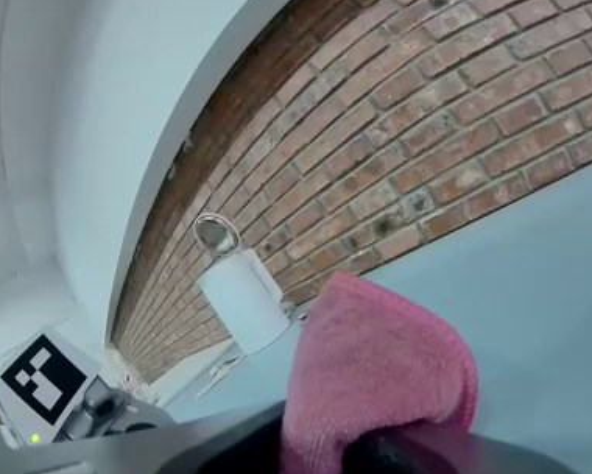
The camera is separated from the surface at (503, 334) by 126 millimetres.
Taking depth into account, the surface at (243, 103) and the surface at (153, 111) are 279 millimetres apart.
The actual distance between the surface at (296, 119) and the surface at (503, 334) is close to 592 millimetres.
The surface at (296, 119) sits 573 millimetres from the camera.
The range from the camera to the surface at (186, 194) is 864 millimetres.
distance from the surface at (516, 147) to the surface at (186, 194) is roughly 969 millimetres
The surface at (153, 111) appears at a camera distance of 644 millimetres.
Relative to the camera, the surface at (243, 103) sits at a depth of 639 millimetres.
